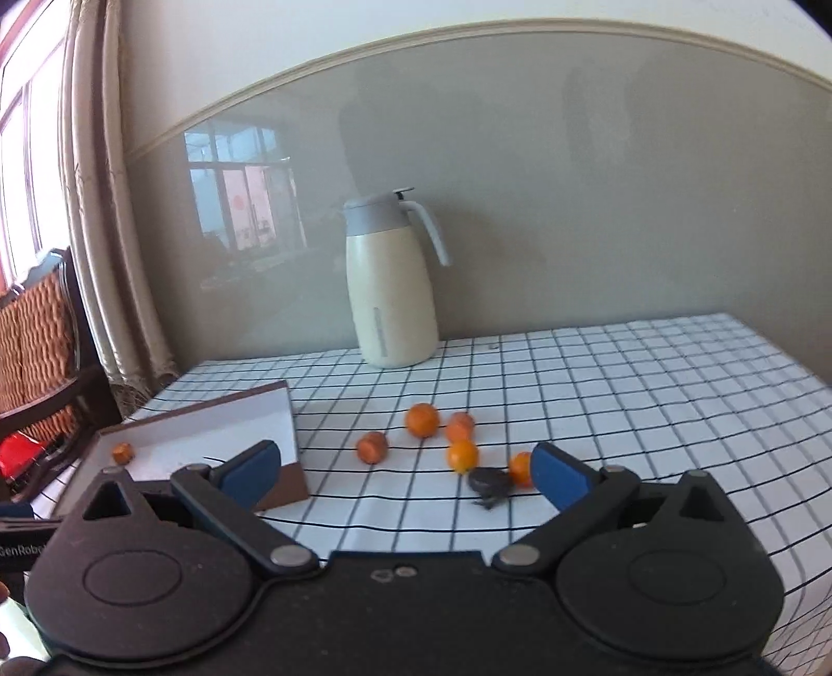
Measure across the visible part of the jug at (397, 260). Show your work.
Real span ~ 26.3 cm
Edge pixels: (390, 192), (409, 365)
Apparent span = sqrt((409 - 390)**2 + (365 - 192)**2) = 174 px
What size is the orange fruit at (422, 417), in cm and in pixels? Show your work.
Real span ~ 3.8 cm
Edge pixels: (422, 403), (422, 438)
Apparent span = 438 - 403 = 35 px
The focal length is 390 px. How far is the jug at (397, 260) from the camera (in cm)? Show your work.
Distance from the camera = focal length * real span / apparent span = 390 * 26.3 / 174 = 58.9 cm
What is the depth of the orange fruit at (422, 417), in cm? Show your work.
Distance from the camera = focal length * real span / apparent span = 390 * 3.8 / 35 = 42.3 cm
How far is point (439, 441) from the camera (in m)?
0.415
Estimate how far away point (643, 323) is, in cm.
59.3
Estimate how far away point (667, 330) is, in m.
0.545
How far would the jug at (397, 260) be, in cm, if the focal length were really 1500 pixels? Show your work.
Distance from the camera = focal length * real span / apparent span = 1500 * 26.3 / 174 = 226.7 cm
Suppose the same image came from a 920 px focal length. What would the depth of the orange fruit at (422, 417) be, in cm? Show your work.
Distance from the camera = focal length * real span / apparent span = 920 * 3.8 / 35 = 99.9 cm
